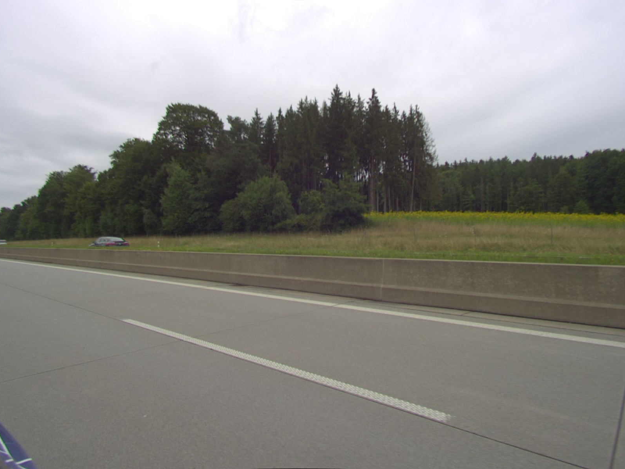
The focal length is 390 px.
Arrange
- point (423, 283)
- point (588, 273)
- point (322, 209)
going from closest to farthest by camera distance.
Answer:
point (588, 273), point (423, 283), point (322, 209)

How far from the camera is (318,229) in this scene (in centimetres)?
5352

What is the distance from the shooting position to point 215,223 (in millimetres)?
69529

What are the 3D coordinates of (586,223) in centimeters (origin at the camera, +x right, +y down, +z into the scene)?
(2816, -113, 4099)

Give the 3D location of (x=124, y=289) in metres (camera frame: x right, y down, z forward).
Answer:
(-5.65, 1.61, 11.56)

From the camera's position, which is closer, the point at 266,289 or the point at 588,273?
the point at 588,273

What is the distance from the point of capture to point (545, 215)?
162 feet

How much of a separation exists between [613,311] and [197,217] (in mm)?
69077

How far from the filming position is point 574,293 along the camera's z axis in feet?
22.3

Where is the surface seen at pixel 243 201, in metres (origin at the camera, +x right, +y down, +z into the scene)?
(-11.04, -5.04, 61.45)

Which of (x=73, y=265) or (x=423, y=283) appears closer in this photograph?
(x=423, y=283)

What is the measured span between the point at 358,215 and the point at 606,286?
148ft

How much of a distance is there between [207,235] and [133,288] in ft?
199

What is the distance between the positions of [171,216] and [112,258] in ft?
187

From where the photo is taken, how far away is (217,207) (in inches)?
2771

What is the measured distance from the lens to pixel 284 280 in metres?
11.3

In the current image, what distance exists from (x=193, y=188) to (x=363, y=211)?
3508 cm

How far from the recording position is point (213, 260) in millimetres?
13716

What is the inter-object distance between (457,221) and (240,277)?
40694 mm

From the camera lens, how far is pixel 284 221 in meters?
59.6

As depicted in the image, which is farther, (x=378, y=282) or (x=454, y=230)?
(x=454, y=230)

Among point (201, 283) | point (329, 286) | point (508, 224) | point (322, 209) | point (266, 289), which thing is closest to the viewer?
point (329, 286)

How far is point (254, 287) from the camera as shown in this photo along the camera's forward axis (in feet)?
39.3
